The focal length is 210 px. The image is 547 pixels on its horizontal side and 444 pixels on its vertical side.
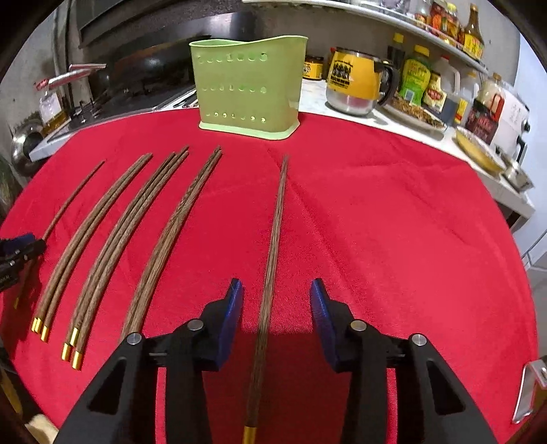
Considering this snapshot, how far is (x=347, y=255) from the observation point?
14.9 cm

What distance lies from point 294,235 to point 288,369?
3.74 inches

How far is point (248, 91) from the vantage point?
0.206m

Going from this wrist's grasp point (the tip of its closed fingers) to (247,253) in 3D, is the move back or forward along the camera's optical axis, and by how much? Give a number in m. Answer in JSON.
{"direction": "forward", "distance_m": 0.019}

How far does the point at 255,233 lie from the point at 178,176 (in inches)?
4.41

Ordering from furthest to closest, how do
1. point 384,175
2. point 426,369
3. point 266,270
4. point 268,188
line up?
point 384,175
point 268,188
point 266,270
point 426,369

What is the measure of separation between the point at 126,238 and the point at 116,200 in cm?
6.9

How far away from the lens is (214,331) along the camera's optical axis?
0.073m

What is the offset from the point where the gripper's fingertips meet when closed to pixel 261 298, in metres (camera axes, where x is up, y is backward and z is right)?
(-0.004, 0.002, -0.010)

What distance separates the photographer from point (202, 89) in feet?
0.723

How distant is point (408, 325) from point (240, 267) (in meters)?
0.126

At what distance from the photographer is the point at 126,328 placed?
102 millimetres

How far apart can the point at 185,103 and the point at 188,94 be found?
101 mm

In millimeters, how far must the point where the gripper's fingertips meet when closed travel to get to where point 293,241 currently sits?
42

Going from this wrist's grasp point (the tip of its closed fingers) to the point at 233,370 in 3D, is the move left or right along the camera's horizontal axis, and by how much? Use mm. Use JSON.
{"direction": "left", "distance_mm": 25}

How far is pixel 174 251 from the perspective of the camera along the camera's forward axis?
14.5 cm

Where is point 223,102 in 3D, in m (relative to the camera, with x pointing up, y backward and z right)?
(0.169, -0.228, -0.067)

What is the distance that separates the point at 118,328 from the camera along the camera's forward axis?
104 millimetres

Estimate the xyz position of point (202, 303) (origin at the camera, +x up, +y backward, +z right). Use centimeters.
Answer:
(-4.5, -12.3, -4.7)

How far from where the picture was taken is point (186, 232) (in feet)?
0.514

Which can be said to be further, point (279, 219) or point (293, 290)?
point (279, 219)

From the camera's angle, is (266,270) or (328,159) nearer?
(266,270)

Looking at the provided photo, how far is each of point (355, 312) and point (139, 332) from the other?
0.466 ft

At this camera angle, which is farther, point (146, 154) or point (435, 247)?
point (146, 154)

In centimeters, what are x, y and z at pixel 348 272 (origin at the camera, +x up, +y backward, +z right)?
(-2.8, -14.1, 5.1)

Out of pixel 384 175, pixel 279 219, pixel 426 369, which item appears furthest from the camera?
pixel 384 175

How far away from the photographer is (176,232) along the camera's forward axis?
0.498 ft
